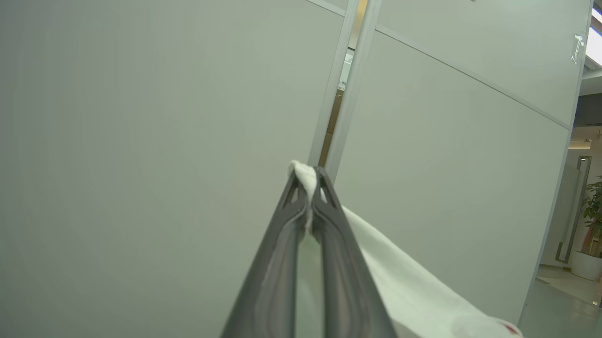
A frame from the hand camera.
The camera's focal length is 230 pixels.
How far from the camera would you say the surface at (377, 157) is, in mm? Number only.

658

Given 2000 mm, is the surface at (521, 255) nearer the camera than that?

yes

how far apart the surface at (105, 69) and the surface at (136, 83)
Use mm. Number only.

69

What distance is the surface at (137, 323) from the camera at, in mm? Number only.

532

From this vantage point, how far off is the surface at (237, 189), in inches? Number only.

22.6

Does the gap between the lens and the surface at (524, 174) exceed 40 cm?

yes

